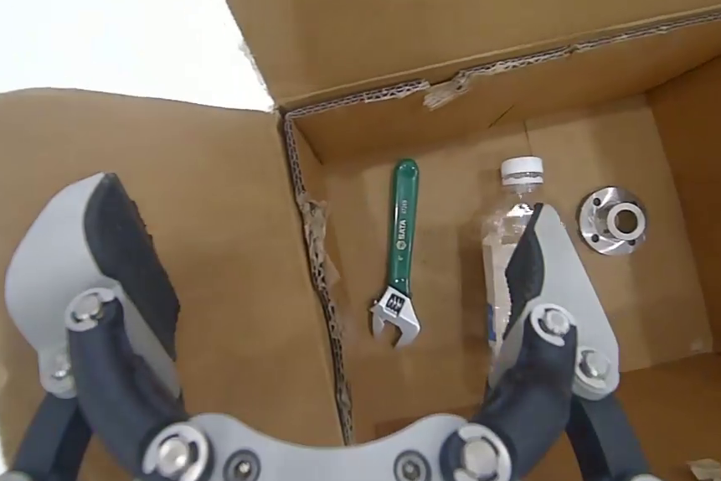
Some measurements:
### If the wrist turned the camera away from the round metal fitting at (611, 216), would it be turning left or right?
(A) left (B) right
(A)

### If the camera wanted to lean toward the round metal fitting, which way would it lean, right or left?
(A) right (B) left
(A)

